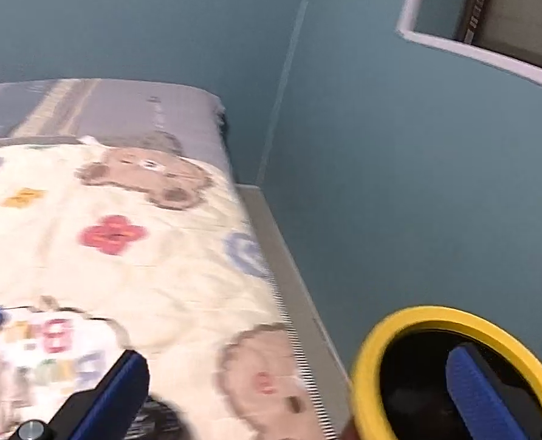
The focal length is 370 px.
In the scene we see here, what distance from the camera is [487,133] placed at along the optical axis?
0.558 m

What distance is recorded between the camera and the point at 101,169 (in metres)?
0.568

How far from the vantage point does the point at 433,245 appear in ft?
2.238

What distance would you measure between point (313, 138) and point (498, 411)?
4.079 ft

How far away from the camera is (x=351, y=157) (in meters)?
1.016

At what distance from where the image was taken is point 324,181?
1.164 meters

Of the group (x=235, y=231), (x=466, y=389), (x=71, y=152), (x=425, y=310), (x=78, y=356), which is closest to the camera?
(x=466, y=389)

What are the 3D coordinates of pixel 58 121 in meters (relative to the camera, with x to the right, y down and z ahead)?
(-0.596, -0.285, 0.901)

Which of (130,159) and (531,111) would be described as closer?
(531,111)

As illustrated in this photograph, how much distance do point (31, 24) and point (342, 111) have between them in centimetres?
134.3

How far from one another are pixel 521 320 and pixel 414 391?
0.702 ft

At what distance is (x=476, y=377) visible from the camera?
8.5 centimetres

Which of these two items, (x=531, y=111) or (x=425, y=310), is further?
(x=531, y=111)

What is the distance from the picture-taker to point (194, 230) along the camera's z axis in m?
0.495

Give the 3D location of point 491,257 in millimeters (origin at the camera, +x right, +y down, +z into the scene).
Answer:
(365, 58, 540)

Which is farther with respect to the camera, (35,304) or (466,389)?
(35,304)

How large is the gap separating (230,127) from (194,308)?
4.591 ft

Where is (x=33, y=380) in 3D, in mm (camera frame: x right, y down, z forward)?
(-217, 138, 263)

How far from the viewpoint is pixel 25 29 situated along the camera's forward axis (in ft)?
3.890

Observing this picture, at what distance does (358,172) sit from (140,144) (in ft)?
1.840

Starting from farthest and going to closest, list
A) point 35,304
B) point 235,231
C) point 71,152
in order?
point 71,152 → point 235,231 → point 35,304

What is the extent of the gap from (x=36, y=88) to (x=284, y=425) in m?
1.473

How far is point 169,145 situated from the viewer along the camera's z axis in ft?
2.422
